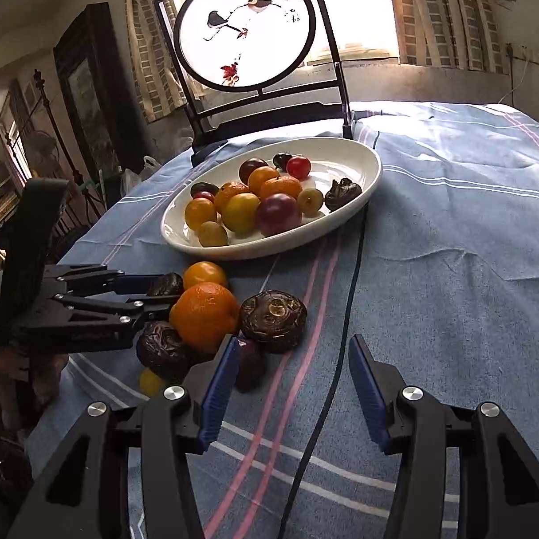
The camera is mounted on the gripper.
### Suppose the orange at (205, 313) stays put and the red tomato at (299, 165) is blown away from it. Would the red tomato at (299, 165) drift to the right in the photo?
a: yes
b: no
a

### Suppose the robot is aiming for the orange at (205, 313) but is positioned above the red tomato at (299, 165) by mistake. To fix this, should it move left or right?
a: left
b: right
a

### Trimming the image from the top edge downward, which of the red tomato at (299, 165) or the dark wrinkled fruit at (272, 317) stays visible longer?
a: the red tomato
b: the dark wrinkled fruit
b

